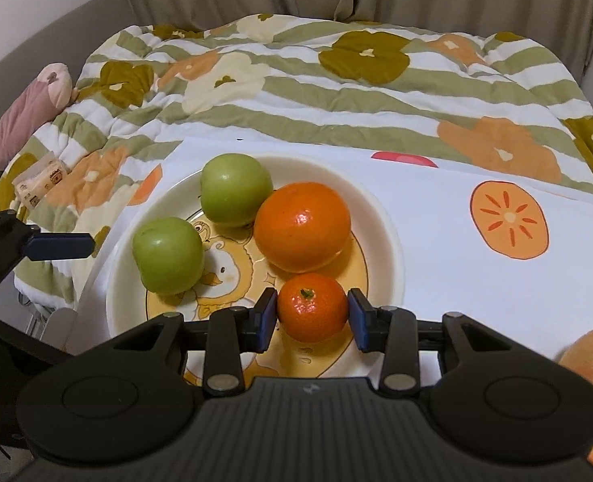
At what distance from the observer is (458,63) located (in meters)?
0.613

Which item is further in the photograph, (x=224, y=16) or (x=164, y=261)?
(x=224, y=16)

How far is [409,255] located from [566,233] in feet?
0.545

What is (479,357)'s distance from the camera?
61mm

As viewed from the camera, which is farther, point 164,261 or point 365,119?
point 365,119

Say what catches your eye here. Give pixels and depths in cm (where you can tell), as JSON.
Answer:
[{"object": "white fruit-print cloth", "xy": [447, 226], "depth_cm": 21.8}, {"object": "pink soft toy", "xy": [27, 113]}, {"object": "cream plate", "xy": [386, 234], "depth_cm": 18.3}, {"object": "large orange", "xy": [303, 226], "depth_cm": 17.2}, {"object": "striped floral quilt", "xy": [346, 97], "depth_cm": 63.6}, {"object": "small mandarin", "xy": [311, 309], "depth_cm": 12.4}]

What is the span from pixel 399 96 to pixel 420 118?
105 mm

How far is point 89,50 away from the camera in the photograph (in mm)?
825

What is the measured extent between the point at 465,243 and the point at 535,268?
0.223ft

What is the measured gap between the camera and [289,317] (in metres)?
0.127

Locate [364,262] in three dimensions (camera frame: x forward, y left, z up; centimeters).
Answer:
(20.1, -4.6, -1.5)

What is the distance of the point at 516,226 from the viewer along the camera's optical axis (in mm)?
207

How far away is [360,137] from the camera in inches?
22.08

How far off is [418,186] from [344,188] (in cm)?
7.9

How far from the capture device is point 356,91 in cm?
63.6

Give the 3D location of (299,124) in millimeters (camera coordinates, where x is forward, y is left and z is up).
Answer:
(617, -6, 251)

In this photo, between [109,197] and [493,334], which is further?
[109,197]

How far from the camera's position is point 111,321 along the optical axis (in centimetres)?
16.8
